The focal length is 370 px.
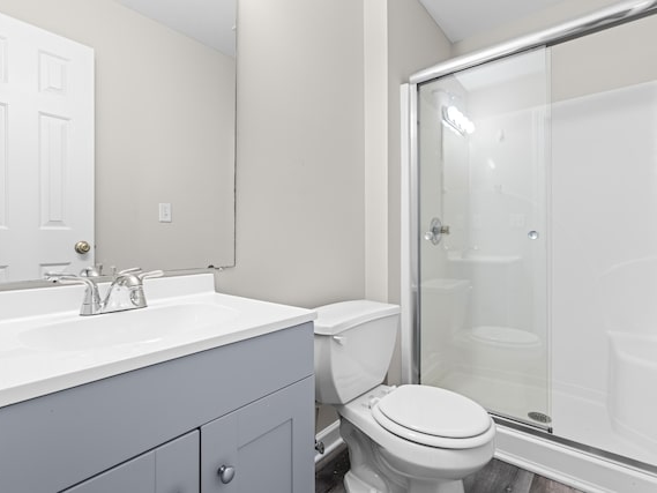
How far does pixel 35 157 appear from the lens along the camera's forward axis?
0.89 m

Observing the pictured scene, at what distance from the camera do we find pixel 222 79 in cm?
127

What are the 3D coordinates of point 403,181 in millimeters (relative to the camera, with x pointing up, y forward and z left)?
(336, 1946, -388)

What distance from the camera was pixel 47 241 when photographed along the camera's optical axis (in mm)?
913

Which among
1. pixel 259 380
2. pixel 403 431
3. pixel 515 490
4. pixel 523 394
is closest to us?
pixel 259 380

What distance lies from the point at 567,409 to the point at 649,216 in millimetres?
1064

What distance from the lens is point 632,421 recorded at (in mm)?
1755

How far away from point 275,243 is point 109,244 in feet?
1.97

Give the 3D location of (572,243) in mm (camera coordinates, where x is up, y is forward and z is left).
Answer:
(20, 2117, -1367)

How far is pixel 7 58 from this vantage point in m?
0.85

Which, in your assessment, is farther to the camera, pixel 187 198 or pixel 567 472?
pixel 567 472

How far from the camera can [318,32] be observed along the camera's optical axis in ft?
5.48

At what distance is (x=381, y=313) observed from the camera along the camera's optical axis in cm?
148

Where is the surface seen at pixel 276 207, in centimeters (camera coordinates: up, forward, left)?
(16, 148, 21)

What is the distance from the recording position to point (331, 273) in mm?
1724

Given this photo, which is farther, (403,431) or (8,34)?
(403,431)

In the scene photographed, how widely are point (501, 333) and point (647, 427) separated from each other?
70cm

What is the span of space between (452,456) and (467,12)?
239 centimetres

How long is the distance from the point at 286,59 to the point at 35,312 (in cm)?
123

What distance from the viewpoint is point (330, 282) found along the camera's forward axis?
1713 millimetres

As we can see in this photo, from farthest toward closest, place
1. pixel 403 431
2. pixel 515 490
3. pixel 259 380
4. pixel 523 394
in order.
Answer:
pixel 523 394 → pixel 515 490 → pixel 403 431 → pixel 259 380

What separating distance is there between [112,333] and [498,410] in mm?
1777

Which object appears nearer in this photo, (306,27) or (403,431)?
(403,431)
